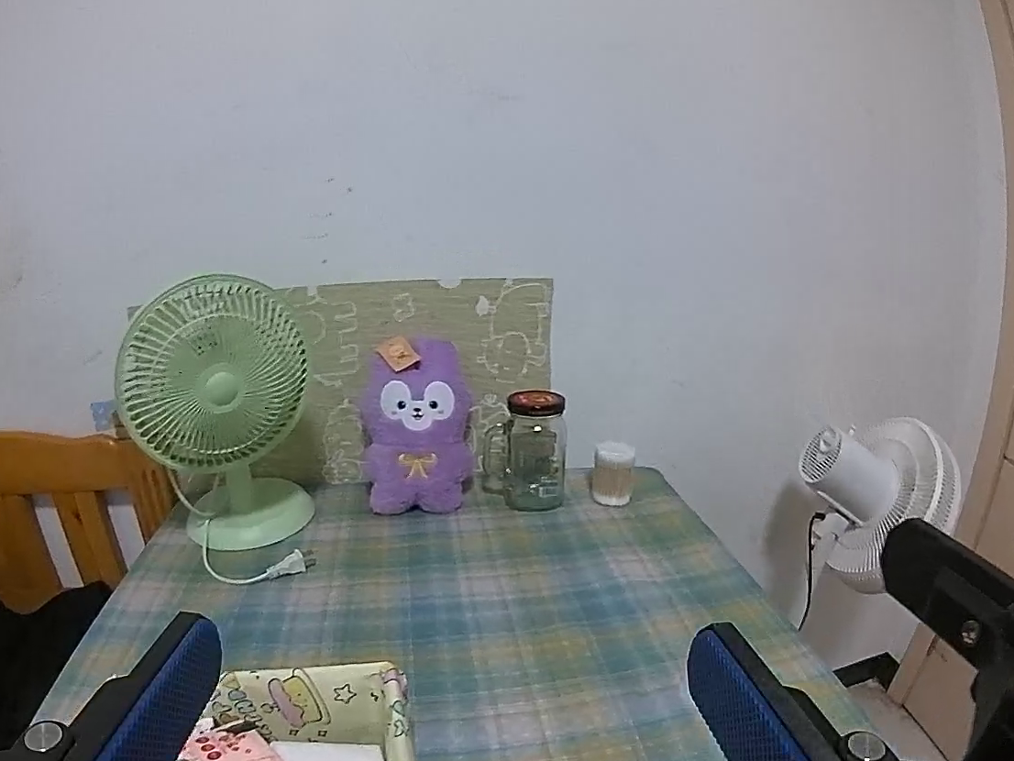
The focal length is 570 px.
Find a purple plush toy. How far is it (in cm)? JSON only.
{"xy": [416, 458], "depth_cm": 69.3}
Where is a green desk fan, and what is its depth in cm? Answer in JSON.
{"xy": [213, 359], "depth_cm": 52.7}
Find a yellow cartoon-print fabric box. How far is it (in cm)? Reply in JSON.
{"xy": [330, 703], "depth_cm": 32.6}
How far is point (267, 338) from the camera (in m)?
0.55
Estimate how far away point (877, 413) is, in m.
0.85
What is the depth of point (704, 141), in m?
0.66
